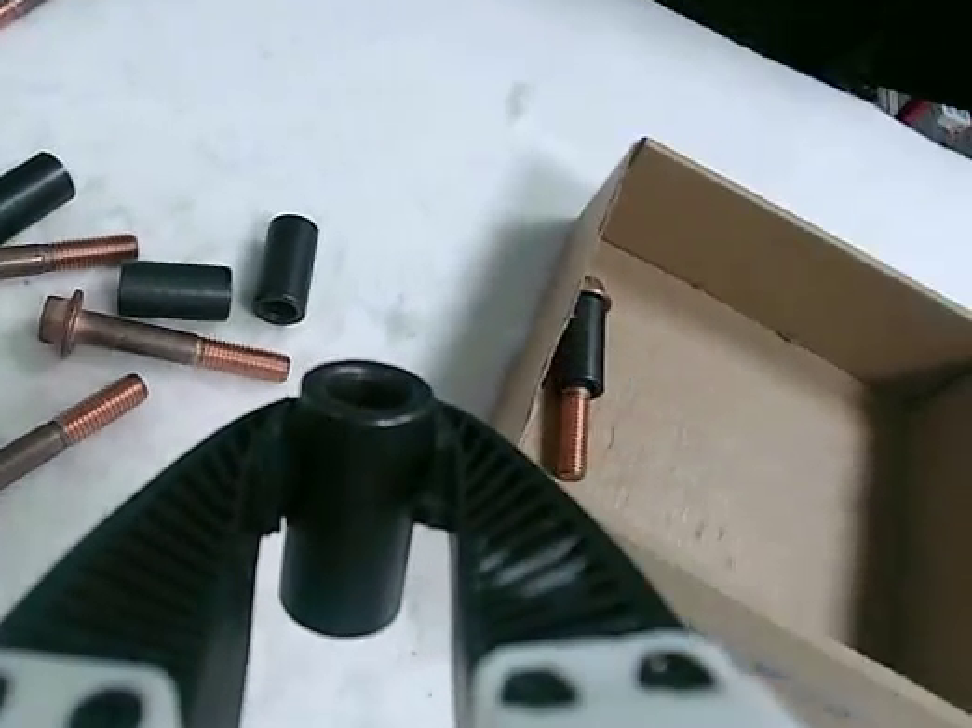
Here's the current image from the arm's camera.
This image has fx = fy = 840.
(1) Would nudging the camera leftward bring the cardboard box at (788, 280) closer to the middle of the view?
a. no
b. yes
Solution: a. no
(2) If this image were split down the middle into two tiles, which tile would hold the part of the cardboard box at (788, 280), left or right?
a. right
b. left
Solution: a. right
